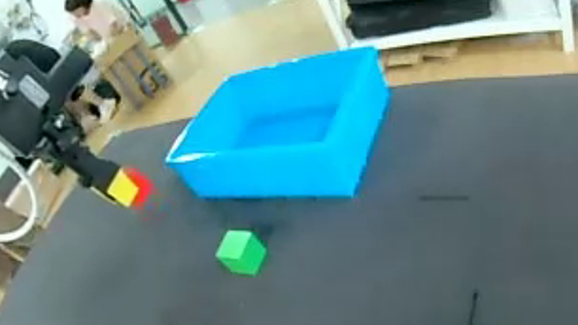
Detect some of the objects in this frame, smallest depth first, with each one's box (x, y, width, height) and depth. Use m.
1. green cube: [217, 231, 49, 45], 0.357 m
2. blue plastic bin: [164, 47, 225, 151], 0.493 m
3. white metal shelf: [351, 15, 212, 34], 1.579 m

